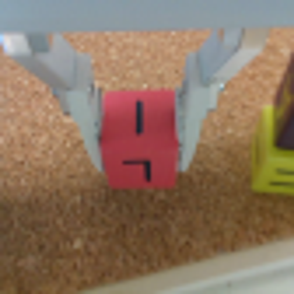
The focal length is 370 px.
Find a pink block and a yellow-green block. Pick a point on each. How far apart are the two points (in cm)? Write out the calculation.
Pink block: pixel (138, 145), depth ≈ 16.7 cm
Yellow-green block: pixel (274, 166), depth ≈ 17.9 cm
Gap across the image ≈ 6.6 cm
Depth gap = 17.9 - 16.7 = 1.2 cm
Total distance = sqrt(gap across the image^2 + depth gap^2) = sqrt(6.6^2 + 1.2^2) = 6.7 cm
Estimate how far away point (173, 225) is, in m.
0.196
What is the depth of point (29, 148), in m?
0.224
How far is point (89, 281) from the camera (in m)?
0.182
